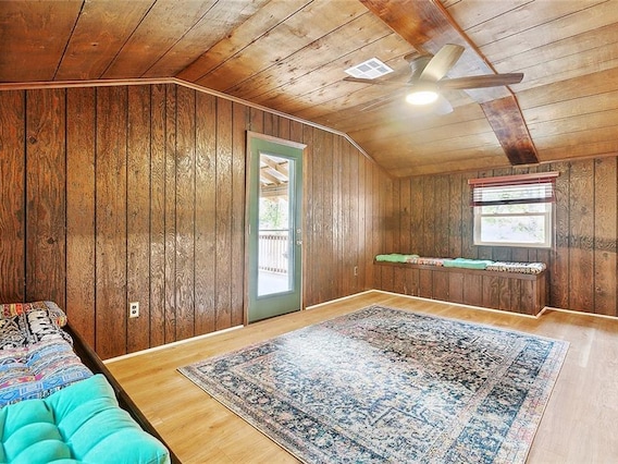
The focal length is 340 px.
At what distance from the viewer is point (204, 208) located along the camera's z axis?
10.7 ft

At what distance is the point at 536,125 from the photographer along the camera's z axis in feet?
12.8

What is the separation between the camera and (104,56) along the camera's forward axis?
2170 mm

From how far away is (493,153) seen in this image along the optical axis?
4610 millimetres

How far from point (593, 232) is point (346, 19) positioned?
4.11 metres

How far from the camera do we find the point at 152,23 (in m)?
1.90

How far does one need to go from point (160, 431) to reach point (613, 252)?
16.8 feet

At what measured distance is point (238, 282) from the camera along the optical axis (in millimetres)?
3594

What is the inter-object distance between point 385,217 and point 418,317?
229cm

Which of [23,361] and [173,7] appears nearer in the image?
[23,361]

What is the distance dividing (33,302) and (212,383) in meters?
1.41

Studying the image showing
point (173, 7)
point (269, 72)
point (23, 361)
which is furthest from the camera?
point (269, 72)

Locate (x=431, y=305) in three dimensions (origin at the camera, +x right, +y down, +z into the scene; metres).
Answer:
(1.68, 1.01, 4.72)

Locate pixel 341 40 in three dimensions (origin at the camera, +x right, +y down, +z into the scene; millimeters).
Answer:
(233, -1401, 2486)

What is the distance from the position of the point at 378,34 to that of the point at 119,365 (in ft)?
10.4

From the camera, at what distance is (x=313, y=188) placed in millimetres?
4496

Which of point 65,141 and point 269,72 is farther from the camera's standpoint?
point 269,72

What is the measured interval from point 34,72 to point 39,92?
0.86ft

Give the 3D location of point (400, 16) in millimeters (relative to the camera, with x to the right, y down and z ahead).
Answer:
(591, -1388, 2207)

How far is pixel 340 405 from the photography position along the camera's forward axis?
2.08 metres

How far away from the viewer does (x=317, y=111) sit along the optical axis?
13.2 ft

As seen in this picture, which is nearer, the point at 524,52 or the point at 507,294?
the point at 524,52

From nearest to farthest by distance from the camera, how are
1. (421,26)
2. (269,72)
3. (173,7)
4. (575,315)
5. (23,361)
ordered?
(23,361) → (173,7) → (421,26) → (269,72) → (575,315)
